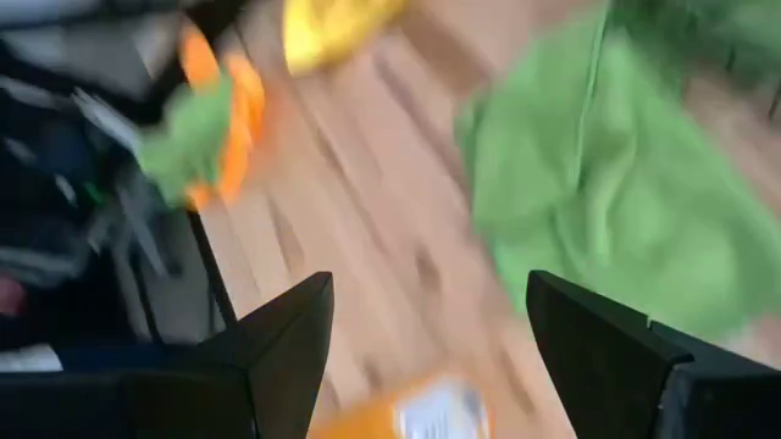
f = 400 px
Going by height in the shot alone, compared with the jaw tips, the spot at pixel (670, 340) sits lower.
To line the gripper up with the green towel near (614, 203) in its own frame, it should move 148 millimetres to the right and 33 millimetres down.
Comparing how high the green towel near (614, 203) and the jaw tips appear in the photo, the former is higher.
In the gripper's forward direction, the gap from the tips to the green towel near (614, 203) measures 180 millimetres.
